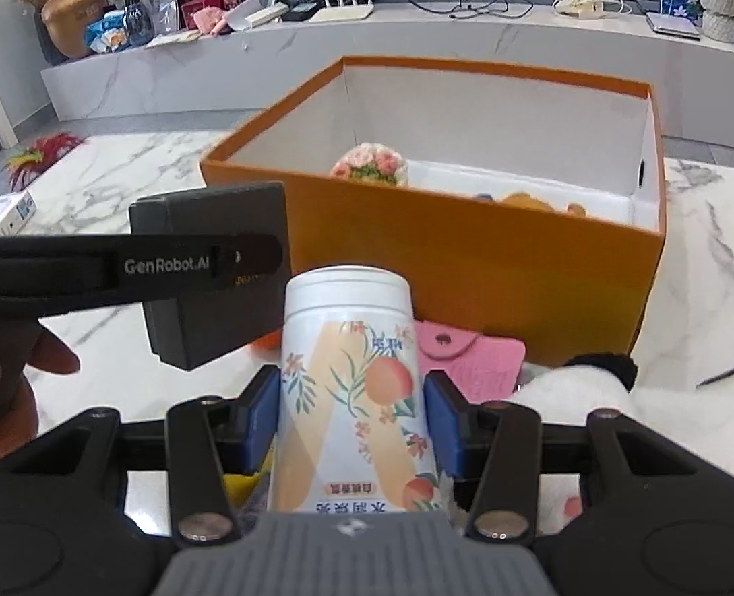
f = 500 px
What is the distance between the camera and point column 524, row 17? 124.1 centimeters
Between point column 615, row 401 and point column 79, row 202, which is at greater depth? point column 79, row 202
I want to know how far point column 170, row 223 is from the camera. 18.7 centimeters
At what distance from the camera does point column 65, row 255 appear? 11.1 centimeters
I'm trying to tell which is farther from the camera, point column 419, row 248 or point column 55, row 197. point column 55, row 197
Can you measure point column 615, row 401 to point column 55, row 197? 69.4 centimeters
